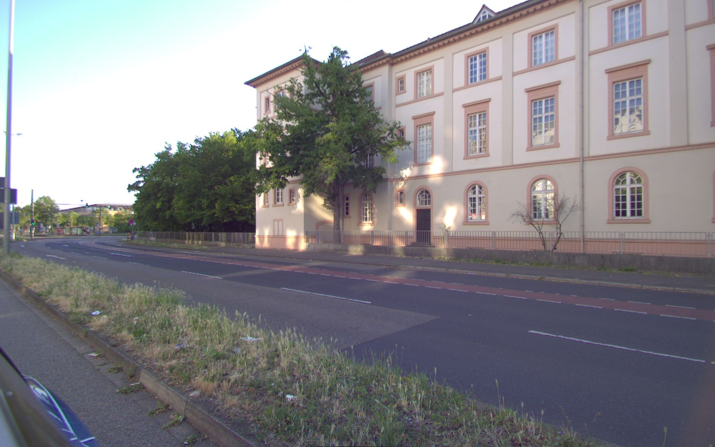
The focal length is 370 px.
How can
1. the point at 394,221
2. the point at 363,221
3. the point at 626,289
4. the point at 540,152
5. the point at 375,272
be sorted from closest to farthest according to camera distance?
the point at 626,289 → the point at 375,272 → the point at 540,152 → the point at 394,221 → the point at 363,221

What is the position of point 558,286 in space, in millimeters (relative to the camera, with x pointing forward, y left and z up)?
(10731, -5954, -1794)

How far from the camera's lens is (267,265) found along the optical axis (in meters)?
16.9

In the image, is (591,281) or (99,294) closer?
(99,294)

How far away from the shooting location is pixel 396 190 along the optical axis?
82.4ft

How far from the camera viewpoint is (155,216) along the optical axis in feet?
133

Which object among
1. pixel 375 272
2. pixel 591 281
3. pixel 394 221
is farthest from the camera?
pixel 394 221

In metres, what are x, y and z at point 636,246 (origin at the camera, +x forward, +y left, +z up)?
(16.31, -12.47, -1.04)

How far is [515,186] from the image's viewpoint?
65.1ft

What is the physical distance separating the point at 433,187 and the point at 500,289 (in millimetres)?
13959

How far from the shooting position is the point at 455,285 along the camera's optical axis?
10564mm

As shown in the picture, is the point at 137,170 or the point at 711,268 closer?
the point at 711,268

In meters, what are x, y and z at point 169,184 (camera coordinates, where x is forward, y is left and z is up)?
(37.81, 18.61, 3.69)

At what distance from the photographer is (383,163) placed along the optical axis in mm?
25360

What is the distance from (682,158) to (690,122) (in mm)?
1425

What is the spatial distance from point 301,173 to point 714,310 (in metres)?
21.6

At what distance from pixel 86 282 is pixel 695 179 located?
21.1 meters

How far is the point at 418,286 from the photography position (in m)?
10.1

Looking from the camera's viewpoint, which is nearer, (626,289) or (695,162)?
(626,289)

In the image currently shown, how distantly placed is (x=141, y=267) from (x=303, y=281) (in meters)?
8.44

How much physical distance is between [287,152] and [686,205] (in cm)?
2058

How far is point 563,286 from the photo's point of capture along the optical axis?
1062 centimetres

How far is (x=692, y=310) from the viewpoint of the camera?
23.6 feet
